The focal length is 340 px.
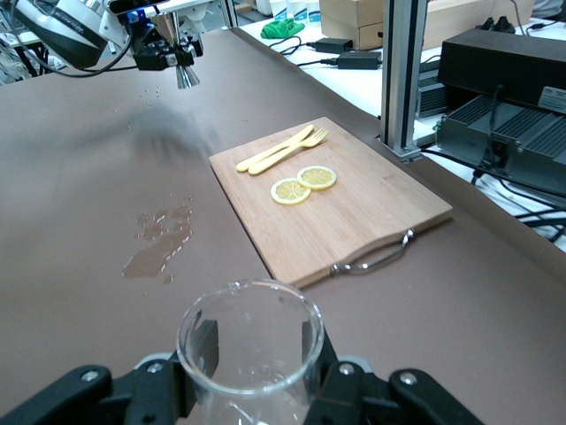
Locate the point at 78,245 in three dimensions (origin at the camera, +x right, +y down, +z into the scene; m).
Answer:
(-0.308, 0.047, 0.505)

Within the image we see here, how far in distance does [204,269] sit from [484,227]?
34.7 cm

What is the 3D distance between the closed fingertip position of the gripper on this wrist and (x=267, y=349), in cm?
0.7

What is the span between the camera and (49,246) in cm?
51.4

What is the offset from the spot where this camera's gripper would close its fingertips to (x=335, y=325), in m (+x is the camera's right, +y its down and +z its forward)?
(0.062, 0.053, 0.182)

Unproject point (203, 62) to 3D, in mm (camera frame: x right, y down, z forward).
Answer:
(-265, -494, 1110)

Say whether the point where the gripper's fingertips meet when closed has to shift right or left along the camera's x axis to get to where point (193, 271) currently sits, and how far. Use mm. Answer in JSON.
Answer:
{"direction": "left", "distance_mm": 105}

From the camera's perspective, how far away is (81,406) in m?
0.095

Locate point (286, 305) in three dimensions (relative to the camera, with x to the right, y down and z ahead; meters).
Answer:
(0.001, 0.040, 0.148)

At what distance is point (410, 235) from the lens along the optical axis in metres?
0.407

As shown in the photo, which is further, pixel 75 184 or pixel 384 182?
pixel 75 184

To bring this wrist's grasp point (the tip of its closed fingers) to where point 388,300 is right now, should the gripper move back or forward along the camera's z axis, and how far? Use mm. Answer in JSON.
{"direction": "forward", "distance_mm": 194}

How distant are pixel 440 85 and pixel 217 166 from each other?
41.4 cm

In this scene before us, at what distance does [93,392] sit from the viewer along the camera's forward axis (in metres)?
0.099

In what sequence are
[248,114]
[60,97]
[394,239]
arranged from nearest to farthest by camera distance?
[394,239]
[248,114]
[60,97]

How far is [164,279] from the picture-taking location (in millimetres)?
428

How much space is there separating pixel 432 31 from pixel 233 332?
0.956 metres

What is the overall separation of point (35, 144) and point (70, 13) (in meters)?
0.385

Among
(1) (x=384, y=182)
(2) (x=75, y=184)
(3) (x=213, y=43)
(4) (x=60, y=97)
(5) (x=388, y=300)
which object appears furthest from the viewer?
(3) (x=213, y=43)

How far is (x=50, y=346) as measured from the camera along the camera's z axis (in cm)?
37.8

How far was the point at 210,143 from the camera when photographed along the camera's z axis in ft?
2.228

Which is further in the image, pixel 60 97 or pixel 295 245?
pixel 60 97

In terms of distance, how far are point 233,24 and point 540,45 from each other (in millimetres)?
1244

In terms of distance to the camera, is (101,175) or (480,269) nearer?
(480,269)

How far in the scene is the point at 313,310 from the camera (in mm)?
138

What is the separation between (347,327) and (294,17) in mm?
1269

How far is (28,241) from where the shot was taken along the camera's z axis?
0.532 metres
